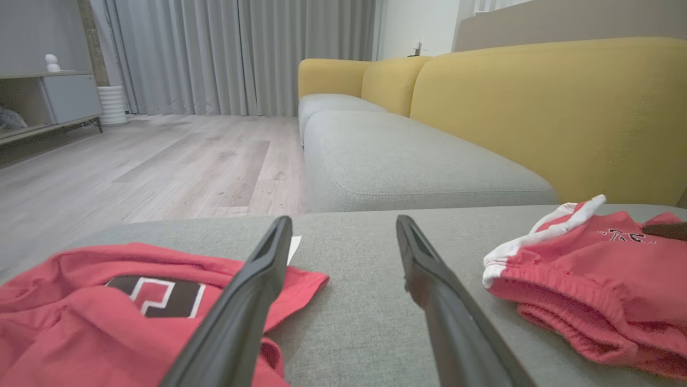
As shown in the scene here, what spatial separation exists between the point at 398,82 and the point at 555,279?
1.72 m

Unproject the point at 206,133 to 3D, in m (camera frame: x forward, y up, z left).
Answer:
(2.363, 0.657, 1.248)

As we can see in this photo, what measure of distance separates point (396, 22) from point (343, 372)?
9.815 ft

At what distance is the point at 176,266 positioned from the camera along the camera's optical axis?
177mm

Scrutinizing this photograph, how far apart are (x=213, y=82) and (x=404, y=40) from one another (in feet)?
7.40

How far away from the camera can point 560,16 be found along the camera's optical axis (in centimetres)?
95.1

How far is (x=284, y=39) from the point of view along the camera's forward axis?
119.76 inches

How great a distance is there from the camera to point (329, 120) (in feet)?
3.74

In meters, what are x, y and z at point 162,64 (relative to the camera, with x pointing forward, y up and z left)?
(2.916, 1.616, 2.077)

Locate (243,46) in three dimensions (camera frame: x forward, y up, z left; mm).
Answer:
(2997, 1845, 1159)

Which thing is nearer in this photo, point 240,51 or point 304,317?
point 304,317

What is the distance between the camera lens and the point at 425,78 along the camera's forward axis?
53.66 inches

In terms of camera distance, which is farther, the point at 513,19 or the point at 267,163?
the point at 267,163

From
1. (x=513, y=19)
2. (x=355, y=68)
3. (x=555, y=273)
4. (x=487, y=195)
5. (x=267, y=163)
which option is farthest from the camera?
(x=355, y=68)

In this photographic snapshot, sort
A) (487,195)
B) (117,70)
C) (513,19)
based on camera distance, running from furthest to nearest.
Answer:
(117,70)
(513,19)
(487,195)

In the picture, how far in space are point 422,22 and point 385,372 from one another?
95.94 inches

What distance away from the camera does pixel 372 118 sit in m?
1.15

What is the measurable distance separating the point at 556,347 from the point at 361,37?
3.70 m

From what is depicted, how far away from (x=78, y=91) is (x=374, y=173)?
2627mm

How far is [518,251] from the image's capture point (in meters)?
0.20

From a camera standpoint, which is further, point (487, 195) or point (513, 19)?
point (513, 19)

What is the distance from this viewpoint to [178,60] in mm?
2932

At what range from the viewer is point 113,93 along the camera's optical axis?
2339 mm
